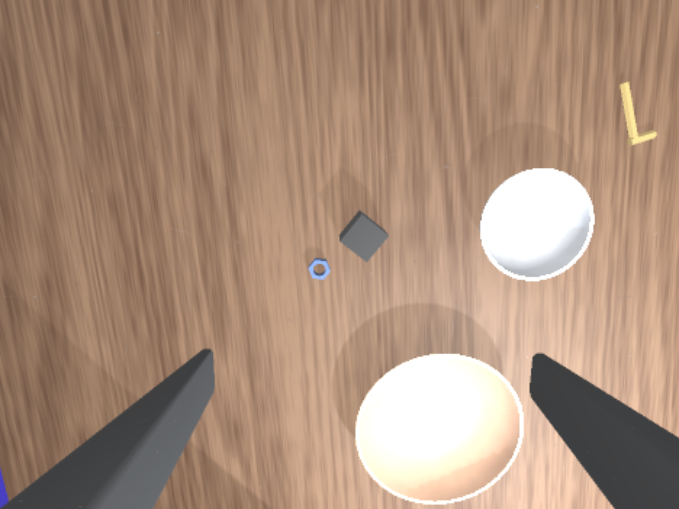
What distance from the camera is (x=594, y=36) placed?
0.35 metres

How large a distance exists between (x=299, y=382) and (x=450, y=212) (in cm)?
20.1

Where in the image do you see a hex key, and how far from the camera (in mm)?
(631,118), 355 mm

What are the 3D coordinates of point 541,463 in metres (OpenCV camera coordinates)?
(0.192, 0.199, 0.430)

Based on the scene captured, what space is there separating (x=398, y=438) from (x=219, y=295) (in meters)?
0.21

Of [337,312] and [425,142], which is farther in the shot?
[337,312]

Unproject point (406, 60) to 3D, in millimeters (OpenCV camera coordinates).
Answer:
(52, -151, 346)

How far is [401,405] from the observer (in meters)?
0.41

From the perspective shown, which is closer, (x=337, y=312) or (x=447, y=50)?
(x=447, y=50)

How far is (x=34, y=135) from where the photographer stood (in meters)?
0.35

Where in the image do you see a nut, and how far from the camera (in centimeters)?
(319,274), 37.7 centimeters

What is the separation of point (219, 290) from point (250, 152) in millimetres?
120

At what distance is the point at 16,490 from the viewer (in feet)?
1.38

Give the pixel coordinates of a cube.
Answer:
(363,235)

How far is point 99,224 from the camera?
0.37m

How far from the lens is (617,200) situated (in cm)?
37.5

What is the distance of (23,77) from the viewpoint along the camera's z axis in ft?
1.12

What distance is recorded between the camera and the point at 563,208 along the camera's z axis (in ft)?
1.21

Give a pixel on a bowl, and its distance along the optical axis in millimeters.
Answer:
(537, 224), 374 millimeters

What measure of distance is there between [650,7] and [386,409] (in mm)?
389
